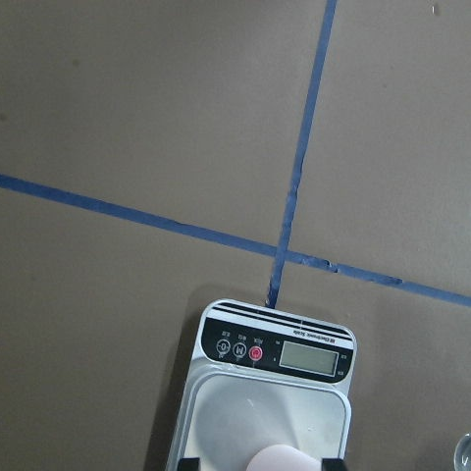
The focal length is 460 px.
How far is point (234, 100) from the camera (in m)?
0.410
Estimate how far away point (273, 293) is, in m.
0.415
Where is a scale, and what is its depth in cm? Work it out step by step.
Position in the image: (270, 377)
Edge pixels: (185, 382), (350, 419)
Size in the image = sqrt((350 - 185)^2 + (419 - 382)^2) = 169 px
True size ≈ 14.7 cm
Depth = focal length * true size / size in the image = 460 * 14.7 / 169 = 40.0 cm
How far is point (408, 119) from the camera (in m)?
0.462
